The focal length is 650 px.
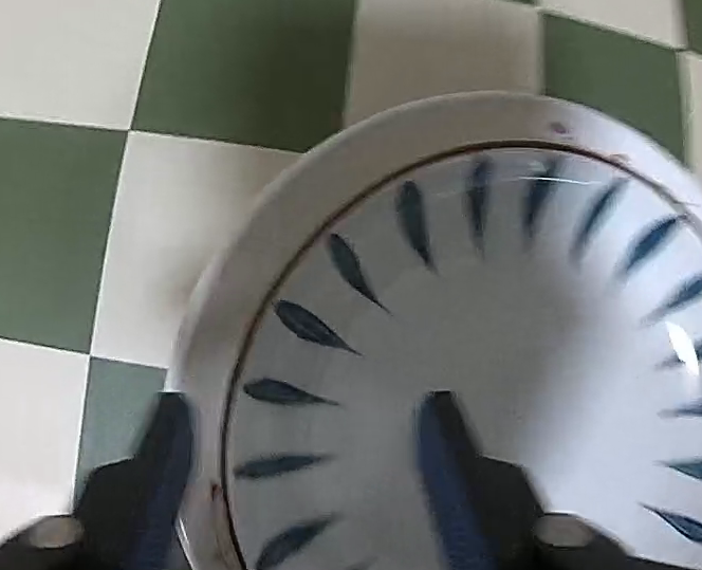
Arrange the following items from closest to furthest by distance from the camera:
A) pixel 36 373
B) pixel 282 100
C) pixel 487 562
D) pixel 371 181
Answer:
1. pixel 487 562
2. pixel 371 181
3. pixel 36 373
4. pixel 282 100

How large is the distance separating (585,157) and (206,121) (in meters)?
0.130

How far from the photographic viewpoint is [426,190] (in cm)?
19.0

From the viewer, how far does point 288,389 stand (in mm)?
186

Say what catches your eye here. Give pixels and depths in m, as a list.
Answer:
- green-and-cream checkered mat (108, 28): 0.219 m

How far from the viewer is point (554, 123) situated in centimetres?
19.6

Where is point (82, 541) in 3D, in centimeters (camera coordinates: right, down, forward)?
(-3.5, 3.5, 7.8)

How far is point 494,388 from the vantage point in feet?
0.694

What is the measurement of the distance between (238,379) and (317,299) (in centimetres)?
3.3

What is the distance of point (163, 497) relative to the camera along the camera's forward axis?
0.305ft

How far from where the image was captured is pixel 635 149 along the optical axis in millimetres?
201

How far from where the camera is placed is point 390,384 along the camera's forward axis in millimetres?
204

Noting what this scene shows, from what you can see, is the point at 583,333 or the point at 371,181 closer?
the point at 371,181

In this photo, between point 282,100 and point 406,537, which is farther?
point 282,100

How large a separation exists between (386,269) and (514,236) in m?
0.045

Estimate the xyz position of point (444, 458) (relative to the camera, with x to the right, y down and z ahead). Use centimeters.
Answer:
(1.5, 2.8, 10.2)

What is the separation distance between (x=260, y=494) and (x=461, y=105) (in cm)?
12.8

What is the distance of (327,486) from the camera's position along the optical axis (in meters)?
0.193
